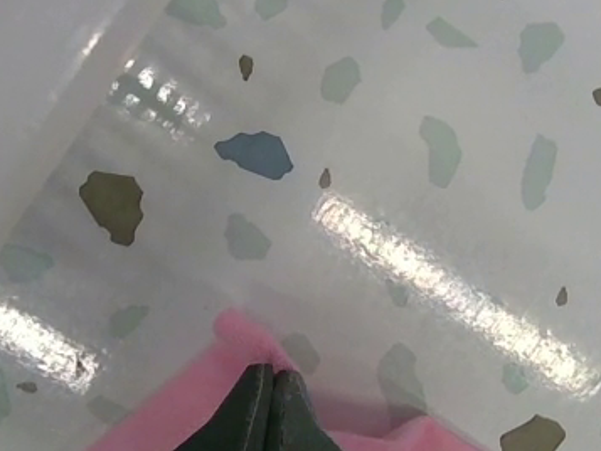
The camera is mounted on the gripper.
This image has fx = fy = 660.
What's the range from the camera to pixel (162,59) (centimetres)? 16.8 centimeters.
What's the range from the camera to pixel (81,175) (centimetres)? 16.8 centimeters.
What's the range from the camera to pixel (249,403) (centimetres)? 11.5 centimeters.
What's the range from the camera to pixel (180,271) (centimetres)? 17.1 centimeters.
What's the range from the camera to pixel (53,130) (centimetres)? 16.7 centimeters.
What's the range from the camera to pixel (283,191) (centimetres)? 17.1 centimeters.
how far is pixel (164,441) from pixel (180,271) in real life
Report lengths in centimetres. 4.5 centimeters.
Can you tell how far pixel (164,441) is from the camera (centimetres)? 17.0 centimeters.
